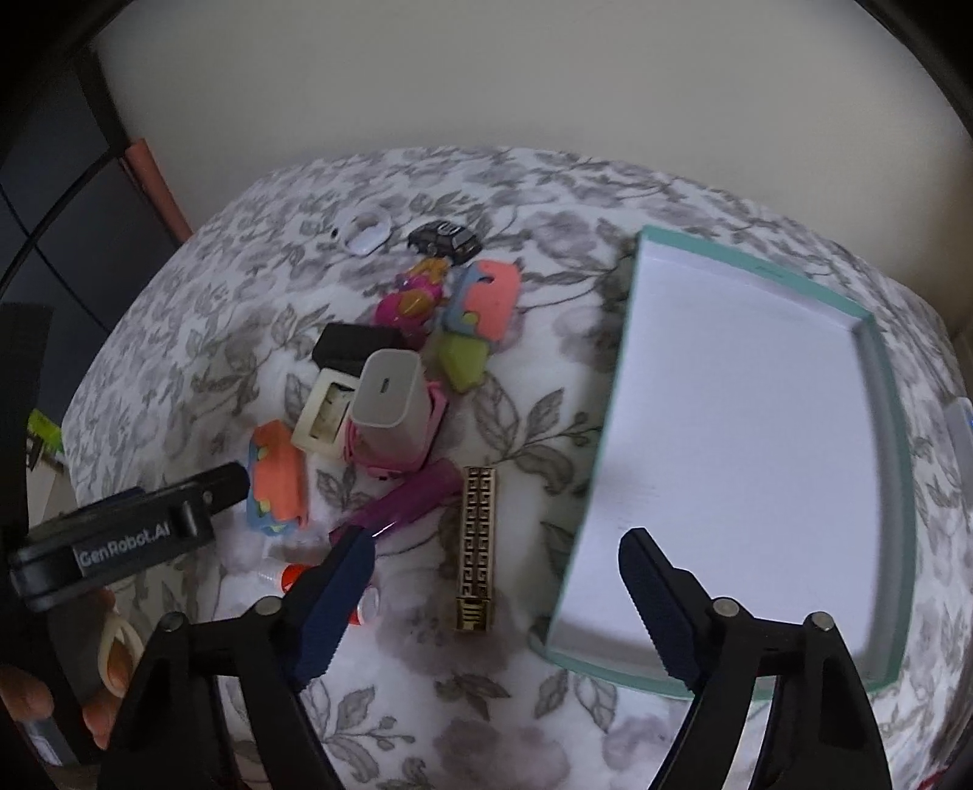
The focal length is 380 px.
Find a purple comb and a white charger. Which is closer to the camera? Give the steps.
Purple comb: at (402, 505), depth ≈ 18.8 cm
White charger: at (390, 401), depth ≈ 16.0 cm
Compare the depths: 16.0 < 18.8
Closer to the camera: white charger
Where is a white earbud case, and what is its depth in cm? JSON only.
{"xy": [365, 234], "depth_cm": 31.6}
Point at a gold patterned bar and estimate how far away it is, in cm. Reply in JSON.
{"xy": [478, 547], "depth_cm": 16.4}
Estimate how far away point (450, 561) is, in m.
0.181
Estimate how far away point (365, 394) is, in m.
0.162
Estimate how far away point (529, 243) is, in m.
0.287
